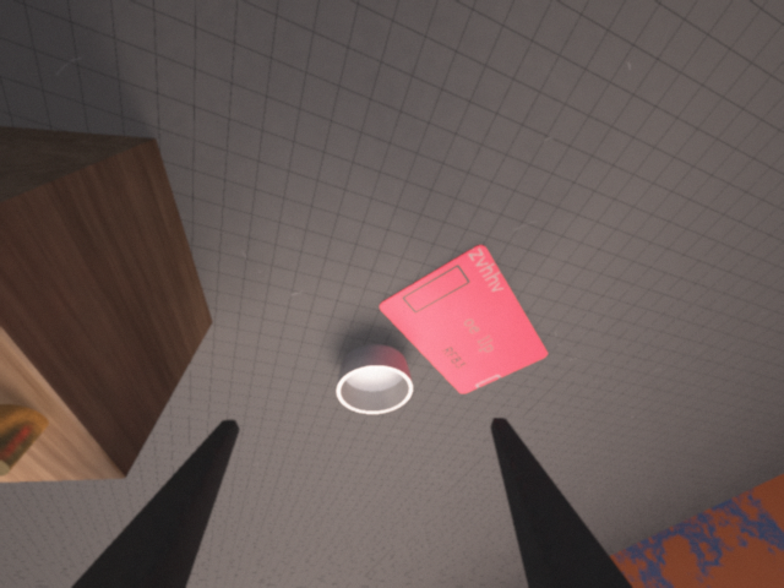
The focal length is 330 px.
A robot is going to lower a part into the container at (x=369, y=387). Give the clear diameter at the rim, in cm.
~3 cm
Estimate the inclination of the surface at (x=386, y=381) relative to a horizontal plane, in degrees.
~2 deg
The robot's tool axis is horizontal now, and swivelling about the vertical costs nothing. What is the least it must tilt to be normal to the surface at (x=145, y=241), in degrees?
~0 deg
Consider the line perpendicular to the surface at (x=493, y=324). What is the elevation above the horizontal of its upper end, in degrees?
~90 deg
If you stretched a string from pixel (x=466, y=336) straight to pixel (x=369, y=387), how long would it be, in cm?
~6 cm
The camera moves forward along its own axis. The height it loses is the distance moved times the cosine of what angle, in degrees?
~37 deg
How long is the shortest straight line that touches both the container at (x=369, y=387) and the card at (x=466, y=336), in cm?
~1 cm
